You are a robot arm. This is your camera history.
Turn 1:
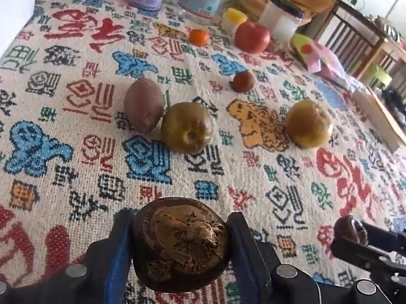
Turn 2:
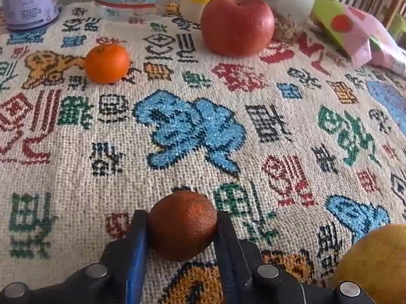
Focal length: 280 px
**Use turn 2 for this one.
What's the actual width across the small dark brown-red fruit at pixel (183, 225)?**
28 mm

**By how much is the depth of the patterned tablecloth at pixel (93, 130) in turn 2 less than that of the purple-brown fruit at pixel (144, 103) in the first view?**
80 mm

